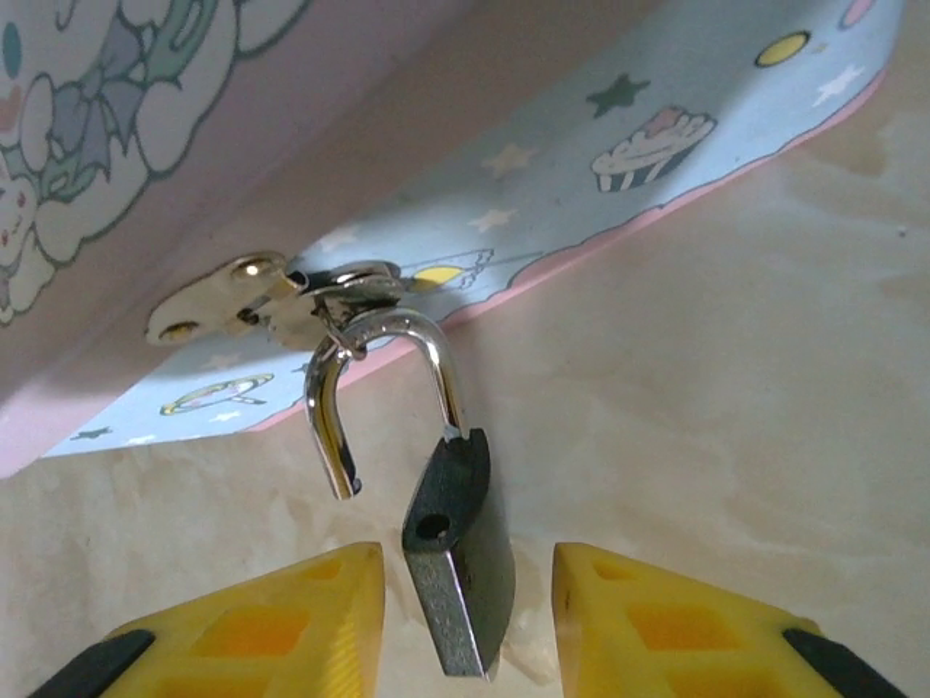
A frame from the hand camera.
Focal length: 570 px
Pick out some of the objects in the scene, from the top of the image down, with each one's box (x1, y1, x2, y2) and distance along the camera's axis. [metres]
pink and blue box: [0, 0, 904, 476]; 0.061 m
silver metal padlock: [305, 307, 516, 678]; 0.085 m

